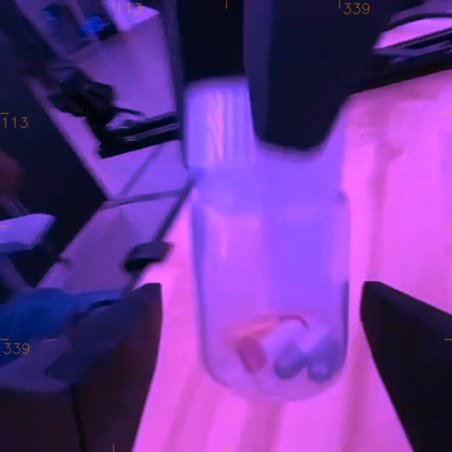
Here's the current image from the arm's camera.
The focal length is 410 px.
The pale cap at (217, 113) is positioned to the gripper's left.
